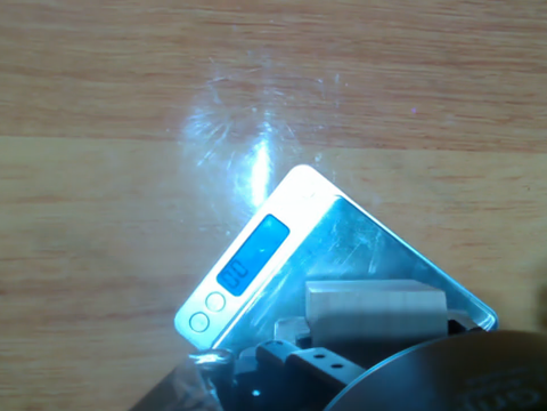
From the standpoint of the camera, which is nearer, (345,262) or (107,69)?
(345,262)

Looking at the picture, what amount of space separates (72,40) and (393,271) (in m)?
0.209

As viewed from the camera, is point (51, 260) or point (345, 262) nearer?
point (345, 262)

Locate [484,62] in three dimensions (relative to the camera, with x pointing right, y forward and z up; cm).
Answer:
(11.2, 27.4, 7.6)

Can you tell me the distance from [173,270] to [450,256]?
14.3cm

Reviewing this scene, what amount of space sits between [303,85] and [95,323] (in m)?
0.166

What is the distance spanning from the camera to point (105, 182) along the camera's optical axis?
0.275m

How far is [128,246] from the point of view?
0.272 metres

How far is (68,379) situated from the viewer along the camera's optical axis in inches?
10.48

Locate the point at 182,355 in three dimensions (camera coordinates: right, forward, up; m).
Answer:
(-0.046, 0.265, -0.077)

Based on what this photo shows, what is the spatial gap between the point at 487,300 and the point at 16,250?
0.245 m

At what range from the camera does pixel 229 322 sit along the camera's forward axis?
0.253 meters

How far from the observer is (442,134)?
27.1 cm

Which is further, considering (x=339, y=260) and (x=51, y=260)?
(x=51, y=260)

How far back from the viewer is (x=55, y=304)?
27.0 cm

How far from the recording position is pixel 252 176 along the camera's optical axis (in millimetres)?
272

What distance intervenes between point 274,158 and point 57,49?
132 millimetres

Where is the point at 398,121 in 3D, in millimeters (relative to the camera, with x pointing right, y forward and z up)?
(66, 272, 44)

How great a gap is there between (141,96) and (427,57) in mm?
154

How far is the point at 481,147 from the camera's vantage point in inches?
10.60

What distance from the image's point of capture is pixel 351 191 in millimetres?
270
